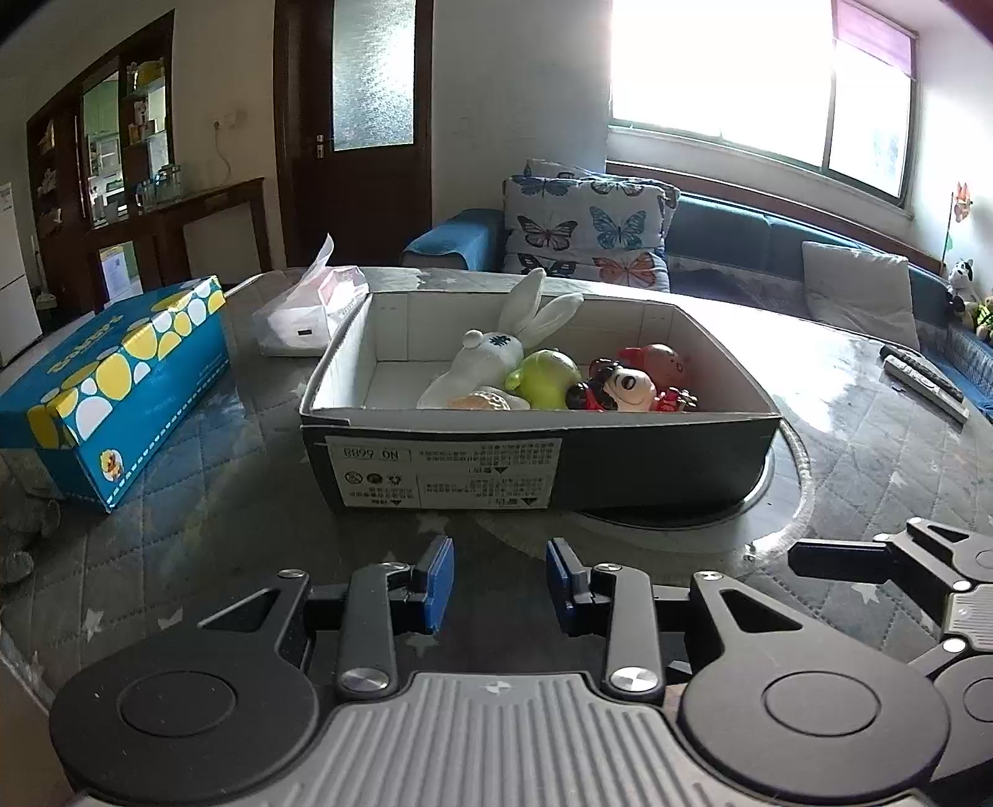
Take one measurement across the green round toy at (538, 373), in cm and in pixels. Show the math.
Real span ≈ 3.8 cm
Edges: (521, 361), (564, 392)
Span in the image = √((564 - 521)² + (392 - 361)²) = 53 px
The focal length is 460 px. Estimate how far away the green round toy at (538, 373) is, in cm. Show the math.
Depth = focal length × real span / span in the image = 460 × 3.8 / 53 = 33.0 cm
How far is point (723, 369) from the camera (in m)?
0.315
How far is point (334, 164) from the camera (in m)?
2.042
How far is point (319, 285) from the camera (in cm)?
41.4
